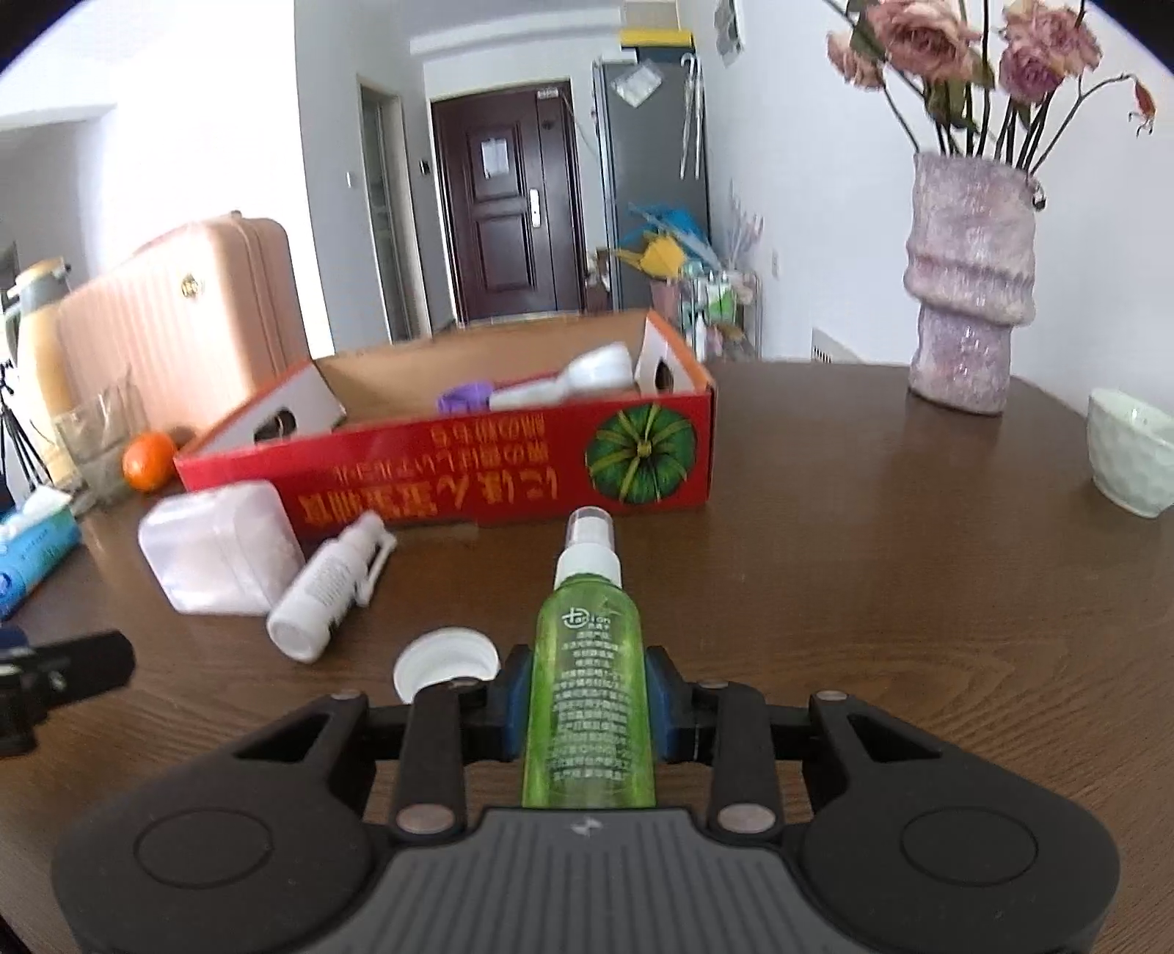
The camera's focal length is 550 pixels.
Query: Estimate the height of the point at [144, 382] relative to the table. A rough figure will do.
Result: 10 centimetres
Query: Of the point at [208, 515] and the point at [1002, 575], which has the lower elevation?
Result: The point at [1002, 575]
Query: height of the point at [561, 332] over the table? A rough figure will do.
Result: 6 centimetres
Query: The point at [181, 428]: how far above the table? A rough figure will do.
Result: 4 centimetres
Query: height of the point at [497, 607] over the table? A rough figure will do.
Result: 0 centimetres
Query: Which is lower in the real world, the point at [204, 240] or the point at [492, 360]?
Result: The point at [492, 360]
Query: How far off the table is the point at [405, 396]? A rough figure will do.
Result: 2 centimetres
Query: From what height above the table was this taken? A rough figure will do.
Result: 16 centimetres
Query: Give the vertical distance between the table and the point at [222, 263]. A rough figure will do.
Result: 19 centimetres
